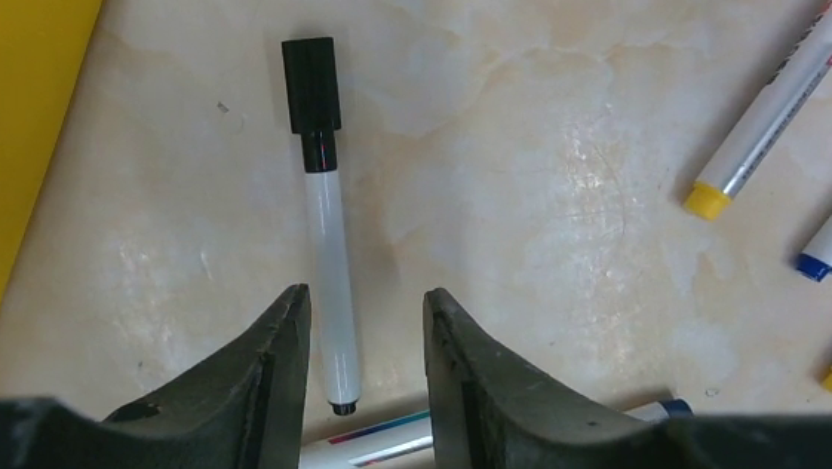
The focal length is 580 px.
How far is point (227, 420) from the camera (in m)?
0.070
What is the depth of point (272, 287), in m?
0.167
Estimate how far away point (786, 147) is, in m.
0.165
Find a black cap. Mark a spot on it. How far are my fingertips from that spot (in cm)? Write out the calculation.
Where the fingertips would meet: at (368, 304), depth ~ 14.9 cm
Black cap: at (309, 71), depth ~ 14.2 cm
Forward = object depth - fingertip depth = 14.2 - 14.9 = -0.7 cm
Right of the fingertips ~ -1.5 cm
Down from the fingertips ~ -5.8 cm
Straight-line distance = sqrt(forward**2 + right**2 + down**2) = sqrt((-0.7)**2 + (-1.5)**2 + (-5.8)**2) = 6.0 cm
